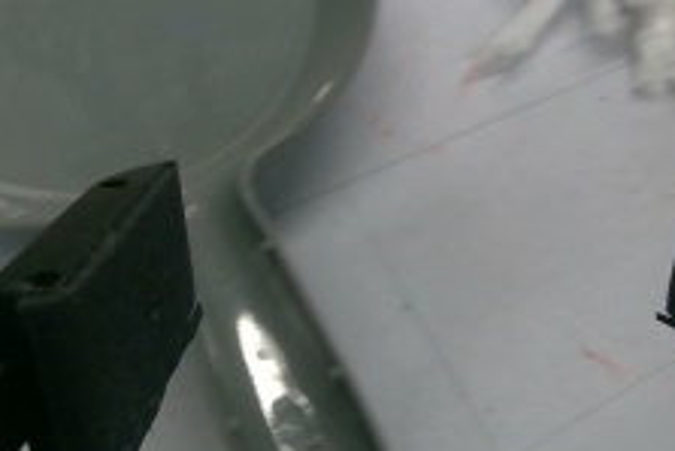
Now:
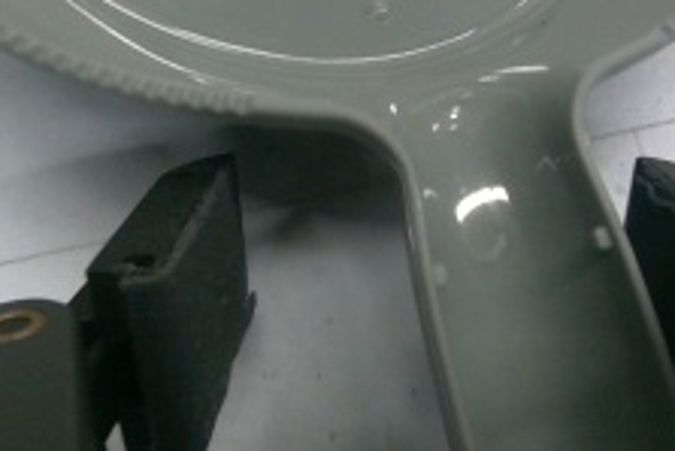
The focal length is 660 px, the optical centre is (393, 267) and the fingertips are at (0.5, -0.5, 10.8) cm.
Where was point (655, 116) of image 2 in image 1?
[353, 174]
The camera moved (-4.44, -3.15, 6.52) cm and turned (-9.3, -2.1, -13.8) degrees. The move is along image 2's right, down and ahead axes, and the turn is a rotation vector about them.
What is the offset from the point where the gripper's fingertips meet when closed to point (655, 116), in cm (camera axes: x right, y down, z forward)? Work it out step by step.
Match in image 1: (353, 174)
Lens distortion: small
Without the rotation = (353, 174) rotated by (9.3, 2.1, 13.8) degrees = (413, 58)
Disparity in x = 413 - 655 = -242 px
Pixels from centre = 413 - 393 = 20 px
Depth = (focal length × move right - pixels from centre × move ahead) / disparity = (660 × (-4.44) - 20 × 6.52) / (-242) = (-2930.4 - 130.4) / (-242) = -3060.8 / (-242) = 12.6 cm
Right of the camera = (x - centre x) × depth / focal length = (655 - 393) × 12.6 / 660 = 5.0 cm
Down from the camera = (y - centre y) × depth / focal length = (116 - 267) × 12.6 / 660 = -2.9 cm
Offset = (right, down, depth) - fingertips = (5.0, -2.9, 12.6) - (0.5, -0.5, 10.8) = (4.5, -2.4, 1.8) cm
Between the fingers? no
